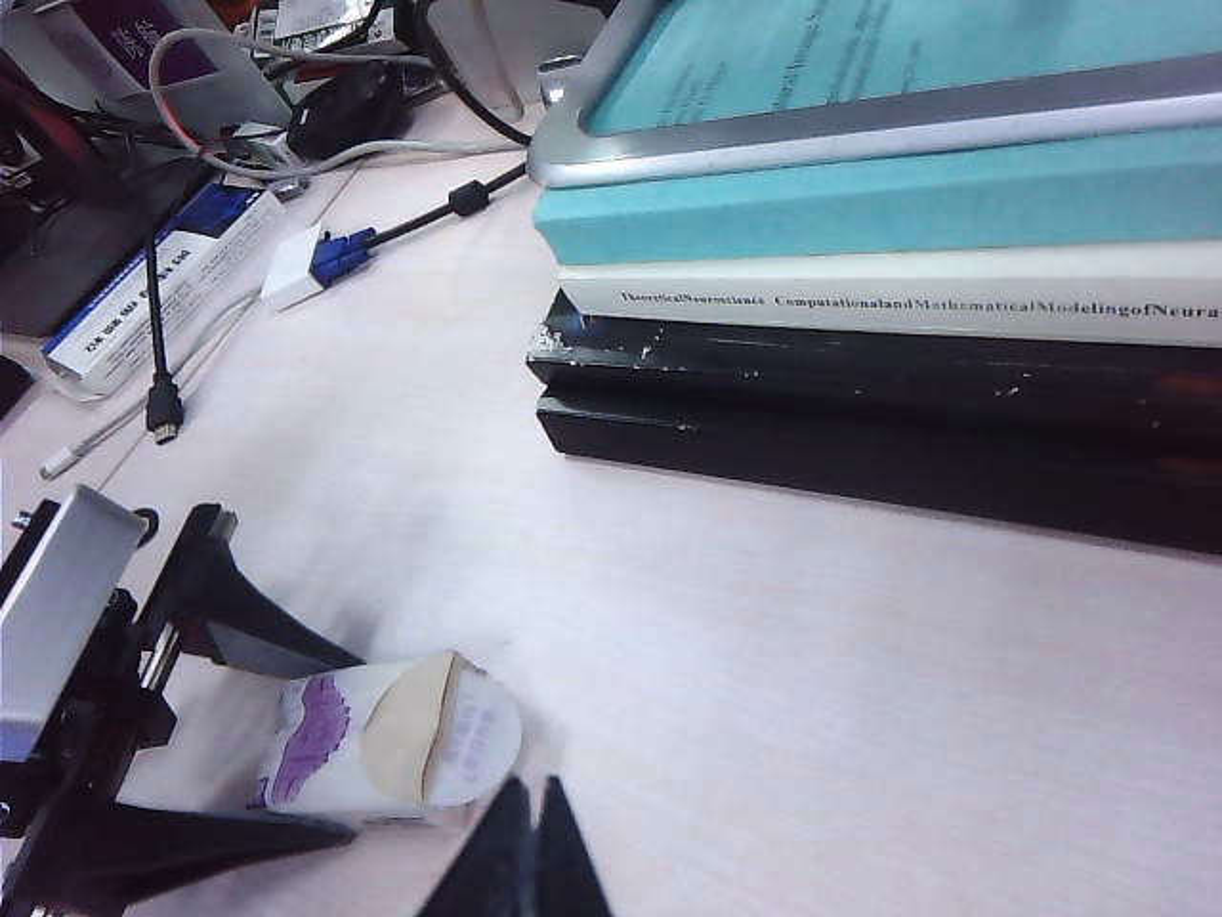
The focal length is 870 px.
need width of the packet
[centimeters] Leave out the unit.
5.1
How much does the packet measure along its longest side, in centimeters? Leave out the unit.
9.0
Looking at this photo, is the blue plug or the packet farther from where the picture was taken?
blue plug
